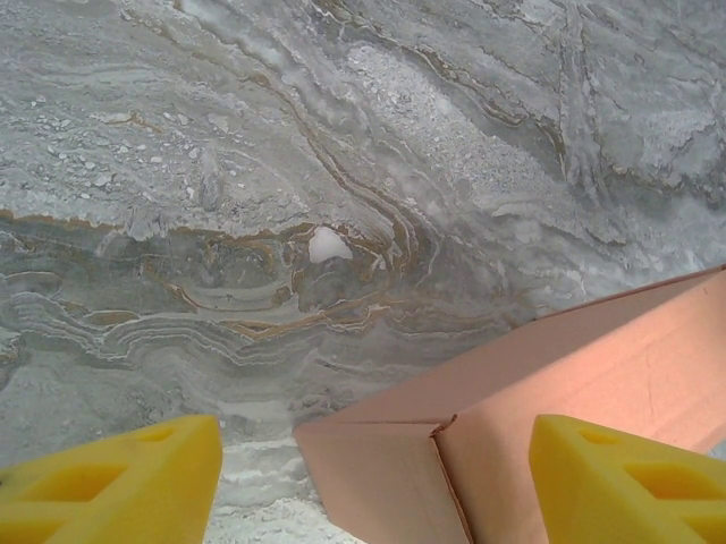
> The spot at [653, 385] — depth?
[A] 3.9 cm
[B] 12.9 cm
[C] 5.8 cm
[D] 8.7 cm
B
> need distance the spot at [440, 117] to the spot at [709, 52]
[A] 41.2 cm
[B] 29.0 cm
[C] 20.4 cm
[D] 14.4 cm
A
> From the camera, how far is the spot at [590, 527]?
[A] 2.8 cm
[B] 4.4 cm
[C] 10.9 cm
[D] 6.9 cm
D
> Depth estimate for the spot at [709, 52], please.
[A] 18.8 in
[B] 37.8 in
A
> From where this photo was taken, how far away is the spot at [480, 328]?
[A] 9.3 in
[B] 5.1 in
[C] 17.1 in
A
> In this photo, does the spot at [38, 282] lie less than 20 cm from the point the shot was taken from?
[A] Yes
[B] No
A
